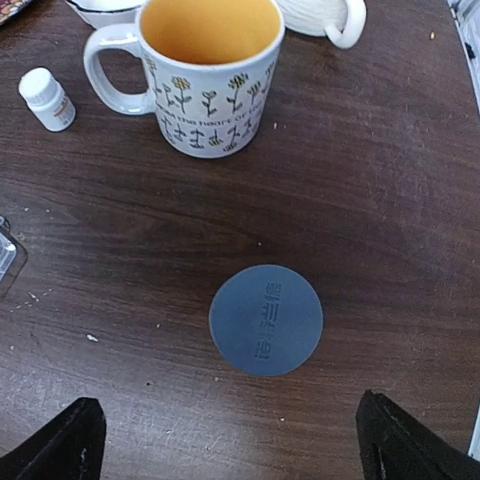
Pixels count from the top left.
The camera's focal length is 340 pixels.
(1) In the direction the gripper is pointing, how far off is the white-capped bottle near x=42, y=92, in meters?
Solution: ~0.186 m
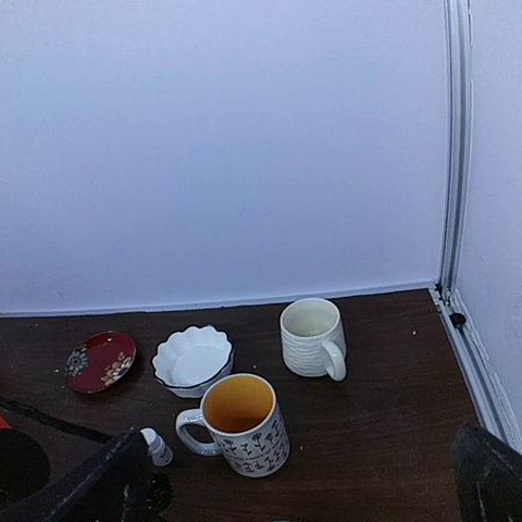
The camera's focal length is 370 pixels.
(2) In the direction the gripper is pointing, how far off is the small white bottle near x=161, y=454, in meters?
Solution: ~0.221 m
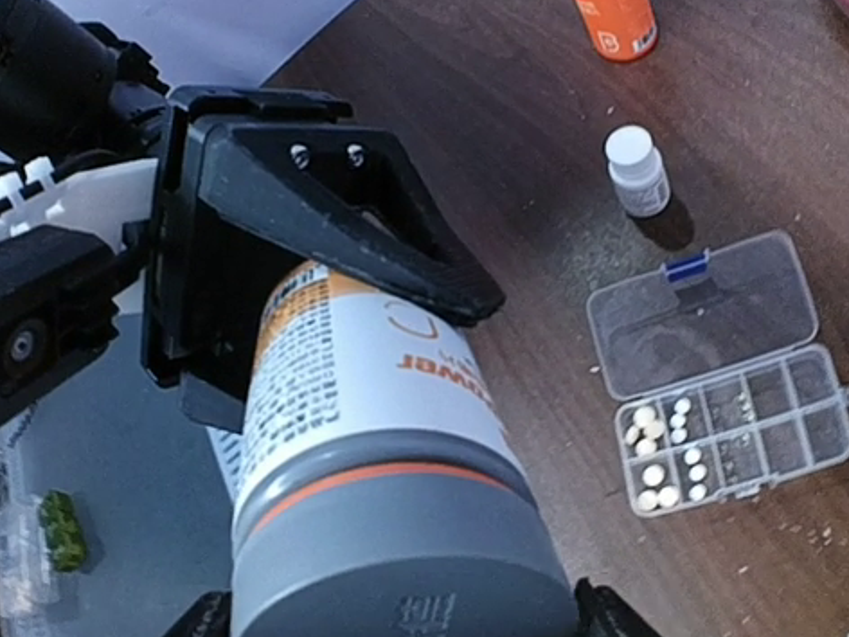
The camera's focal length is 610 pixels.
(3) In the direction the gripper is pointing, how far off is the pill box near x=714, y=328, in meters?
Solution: ~0.229 m
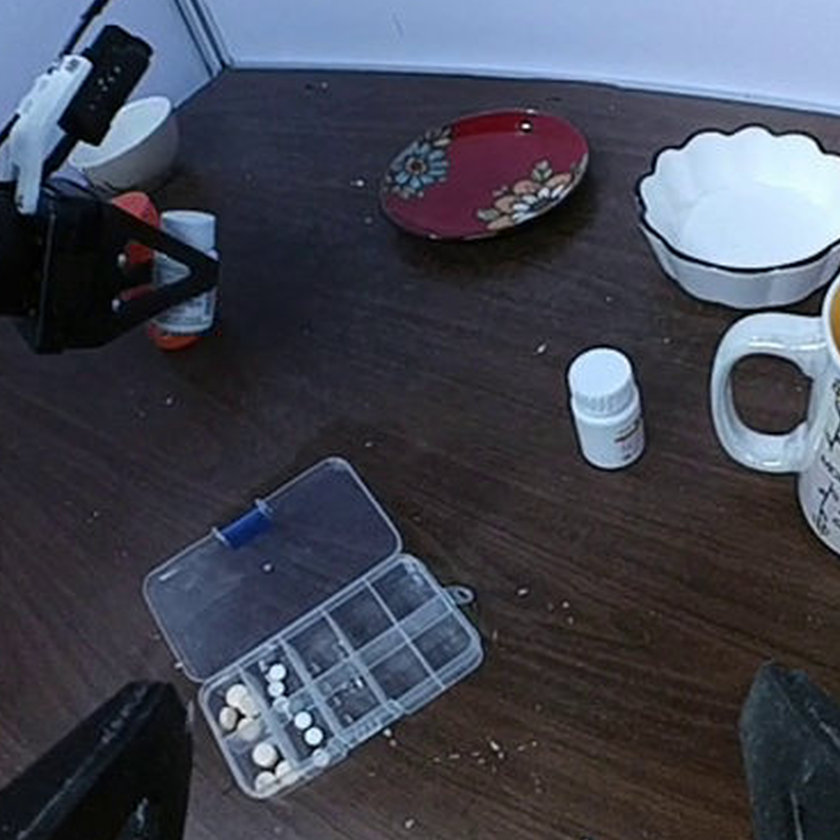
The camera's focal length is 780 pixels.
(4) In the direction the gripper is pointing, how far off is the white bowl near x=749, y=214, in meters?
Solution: ~0.386 m
